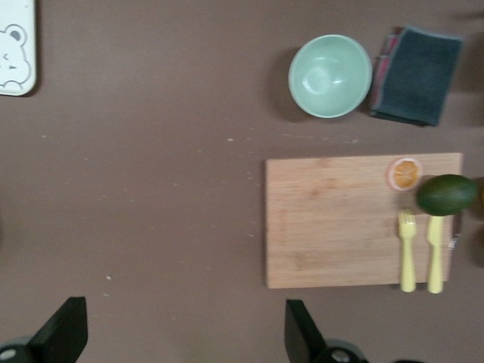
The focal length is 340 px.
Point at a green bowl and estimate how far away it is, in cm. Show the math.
Position in the image: (330, 73)
Edges: (289, 76), (371, 76)
Span in pixels = 371 - 289 = 82 px
Physical span ≈ 11.9 cm
Depth = focal length × physical span / span in pixels = 340 × 11.9 / 82 = 49.3 cm
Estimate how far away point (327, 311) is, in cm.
63.4
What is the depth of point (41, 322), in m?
0.651
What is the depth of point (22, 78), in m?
0.552
